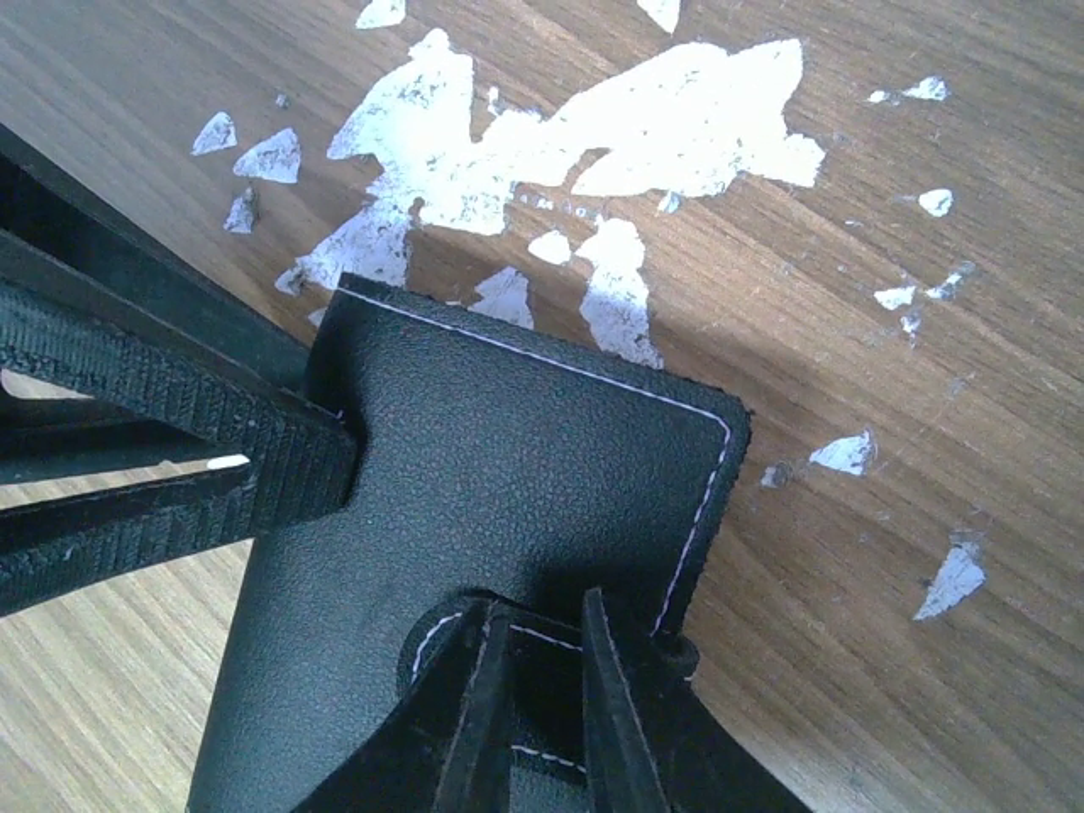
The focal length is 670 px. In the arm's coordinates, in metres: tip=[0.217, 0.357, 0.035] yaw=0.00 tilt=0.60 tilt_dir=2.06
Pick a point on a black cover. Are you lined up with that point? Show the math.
Black cover: pixel (539, 470)
Spot straight below the gripper: (548, 636)
Offset right in the image ≈ -0.001 m
Offset up in the image ≈ 0.024 m
Image right, in the arm's axes = (cos(yaw), sin(yaw)) = (cos(0.00), sin(0.00)) = (1.000, 0.000)
Image up, in the arm's axes = (-sin(yaw), cos(yaw)) = (0.000, 1.000)
Move = offset right × image right + offset up × image up = -0.001 × (1.000, 0.000) + 0.024 × (0.000, 1.000) = (-0.001, 0.024) m
Goal = tip + move = (0.217, 0.357) + (-0.001, 0.024) = (0.216, 0.381) m
Length of the move = √((-0.001)² + 0.024²) = 0.024 m
Lined up (within 0.02 m)? 0.024 ≥ 0.02, so no
